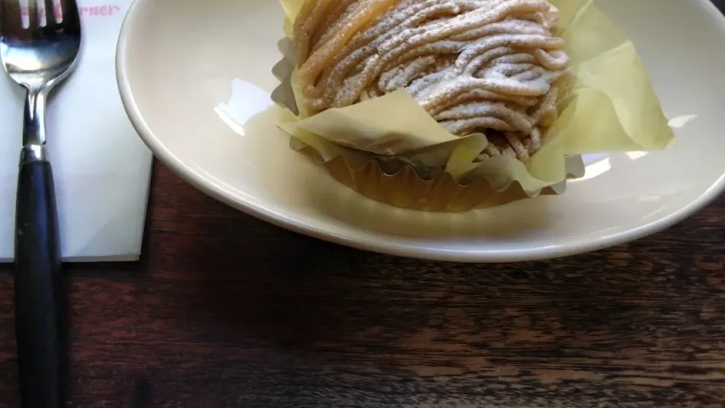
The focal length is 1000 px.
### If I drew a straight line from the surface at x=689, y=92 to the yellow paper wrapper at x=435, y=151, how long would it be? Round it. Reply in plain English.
The surface at x=689, y=92 and the yellow paper wrapper at x=435, y=151 are 0.09 m apart.

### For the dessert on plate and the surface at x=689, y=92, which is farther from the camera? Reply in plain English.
Of the dessert on plate and the surface at x=689, y=92, the more distant from the viewpoint is the surface at x=689, y=92.

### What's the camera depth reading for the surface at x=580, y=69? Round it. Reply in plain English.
Relative to the camera, the surface at x=580, y=69 sits at a depth of 0.27 m.

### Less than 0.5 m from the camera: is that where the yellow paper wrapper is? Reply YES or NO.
YES

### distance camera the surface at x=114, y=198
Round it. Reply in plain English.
Relative to the camera, the surface at x=114, y=198 sits at a depth of 0.27 m.

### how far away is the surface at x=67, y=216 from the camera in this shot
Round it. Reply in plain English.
The surface at x=67, y=216 appears at a camera distance of 0.27 m.

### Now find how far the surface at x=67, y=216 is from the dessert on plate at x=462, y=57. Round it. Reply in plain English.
The Euclidean distance from the dessert on plate at x=462, y=57 to the surface at x=67, y=216 measures 0.11 m.

